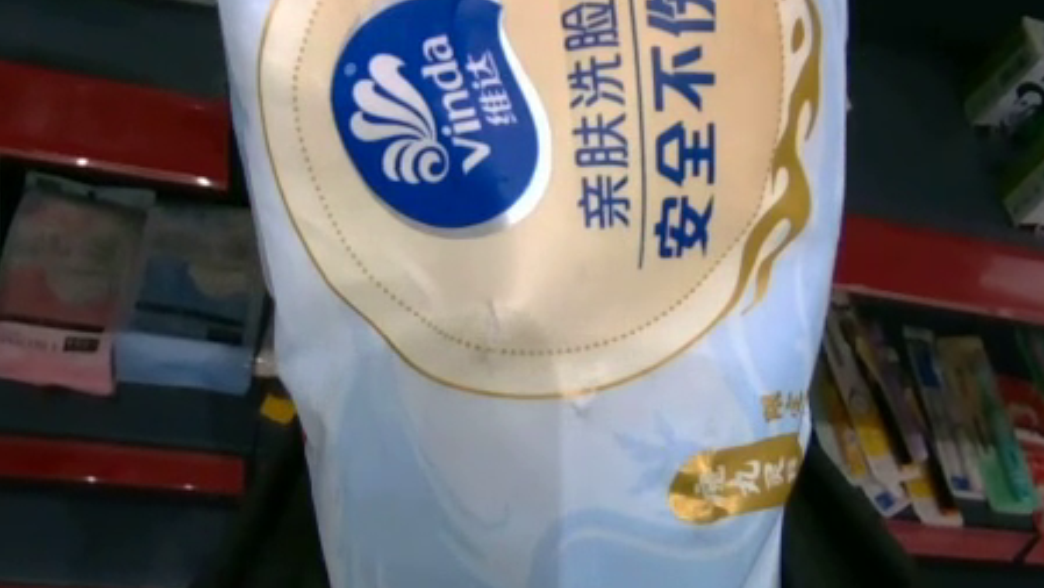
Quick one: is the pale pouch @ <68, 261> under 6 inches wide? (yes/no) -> yes
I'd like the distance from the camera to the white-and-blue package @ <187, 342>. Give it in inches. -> about 27 inches
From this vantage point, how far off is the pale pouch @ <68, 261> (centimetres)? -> about 70 centimetres
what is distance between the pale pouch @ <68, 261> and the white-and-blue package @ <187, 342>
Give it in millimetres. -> about 137 millimetres
